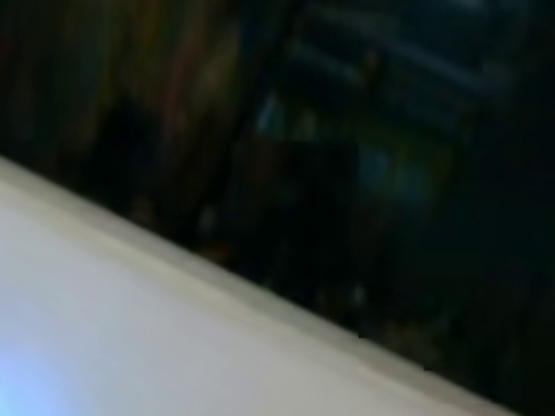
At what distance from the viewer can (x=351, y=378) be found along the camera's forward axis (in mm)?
620

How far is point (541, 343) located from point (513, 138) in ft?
0.621

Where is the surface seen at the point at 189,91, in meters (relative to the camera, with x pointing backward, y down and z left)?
(-0.640, -0.111, 0.086)

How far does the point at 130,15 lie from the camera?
2.101 ft

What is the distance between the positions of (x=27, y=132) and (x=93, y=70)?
9.2cm

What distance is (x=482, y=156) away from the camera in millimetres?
619

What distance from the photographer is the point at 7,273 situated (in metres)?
0.642

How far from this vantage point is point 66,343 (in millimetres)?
640

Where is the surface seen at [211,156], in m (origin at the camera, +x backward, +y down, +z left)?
(-0.642, -0.049, 0.064)

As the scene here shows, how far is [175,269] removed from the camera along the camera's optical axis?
630mm

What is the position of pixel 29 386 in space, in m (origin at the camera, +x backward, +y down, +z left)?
(-0.644, 0.180, 0.251)

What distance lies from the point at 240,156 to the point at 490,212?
23.5cm

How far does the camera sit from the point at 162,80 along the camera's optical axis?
642mm

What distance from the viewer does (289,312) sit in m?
0.626

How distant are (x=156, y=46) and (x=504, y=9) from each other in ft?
1.035

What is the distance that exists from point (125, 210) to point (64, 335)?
13.8 centimetres

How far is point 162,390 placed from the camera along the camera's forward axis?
0.634m

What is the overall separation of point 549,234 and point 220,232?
0.301m
